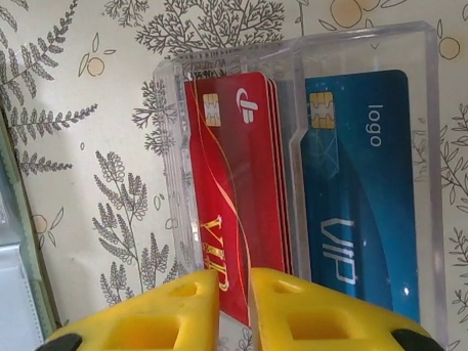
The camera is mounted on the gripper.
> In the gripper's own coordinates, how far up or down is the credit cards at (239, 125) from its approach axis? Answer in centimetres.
up: 2.3 centimetres
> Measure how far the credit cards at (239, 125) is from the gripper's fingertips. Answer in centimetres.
4.7 centimetres
